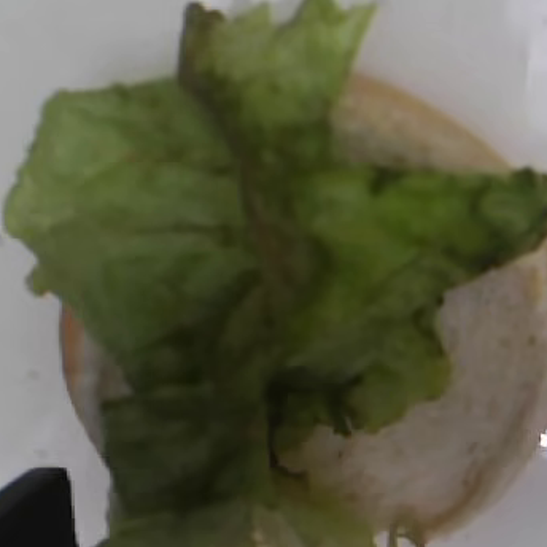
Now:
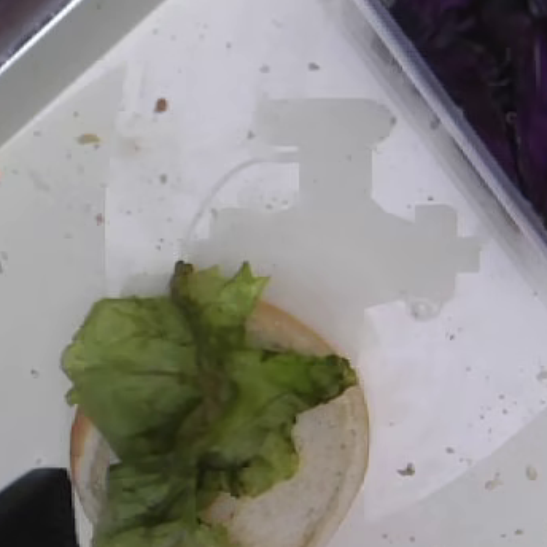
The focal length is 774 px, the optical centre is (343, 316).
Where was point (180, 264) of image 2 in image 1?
[195, 10]
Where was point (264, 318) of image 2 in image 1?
[370, 108]
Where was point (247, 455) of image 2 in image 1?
[356, 366]
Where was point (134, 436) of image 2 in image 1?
[152, 345]
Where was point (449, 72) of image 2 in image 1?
out of view
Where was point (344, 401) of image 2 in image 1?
[537, 260]
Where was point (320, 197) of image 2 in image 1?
out of view
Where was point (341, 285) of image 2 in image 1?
[519, 28]
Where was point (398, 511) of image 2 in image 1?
out of view
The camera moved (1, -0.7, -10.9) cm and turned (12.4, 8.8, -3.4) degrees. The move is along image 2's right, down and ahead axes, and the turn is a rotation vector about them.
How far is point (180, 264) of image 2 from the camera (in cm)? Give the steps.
In image 1: (195, 10)
Lens distortion: small
With the camera's turn undone = (195, 10) rotated by (-12.4, -8.8, 3.4) degrees = (93, 172)
Shift in y = 172 - 264 = -92 px
Pixels from centre = 172 - 316 = -144 px
Depth = (focal length * move down - pixels from centre * move ahead) / shift = (774 * (-0.7) - (-144) * (-10.9)) / (-92) = (-541.8 - 1569.6) / (-92) = -2111.4 / (-92) = 22.9 cm
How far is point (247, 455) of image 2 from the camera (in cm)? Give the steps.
In image 1: (356, 366)
Lens distortion: small
With the camera's turn undone = (356, 366) rotated by (-12.4, -8.8, 3.4) degrees = (226, 538)
Shift in y = 538 - 455 = 83 px
Pixels from centre = 538 - 316 = 222 px
Depth = (focal length * move down - pixels from centre * move ahead) / shift = (774 * (-0.7) - 222 * (-10.9)) / 83 = (-541.8 - (-2419.8)) / 83 = 1878 / 83 = 22.6 cm
